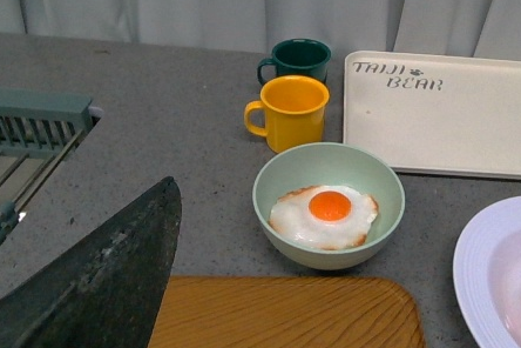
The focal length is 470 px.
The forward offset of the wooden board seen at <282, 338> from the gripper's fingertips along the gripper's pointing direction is 0.133 meters.
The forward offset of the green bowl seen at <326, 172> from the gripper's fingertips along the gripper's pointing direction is 0.296 meters.
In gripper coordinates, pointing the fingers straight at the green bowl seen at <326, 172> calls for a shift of 0.012 meters to the left and 0.222 meters down.
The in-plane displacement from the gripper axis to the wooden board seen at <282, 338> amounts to 0.044 meters to the left and 0.248 meters down.
